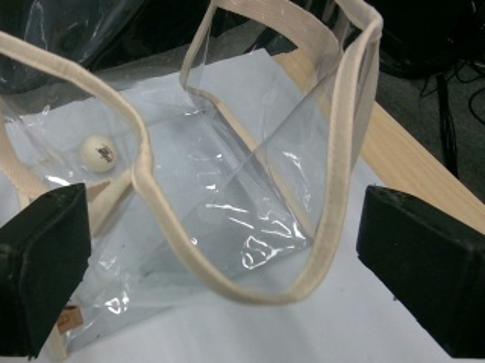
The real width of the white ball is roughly 39 millimeters.
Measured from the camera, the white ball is 369 millimeters away.
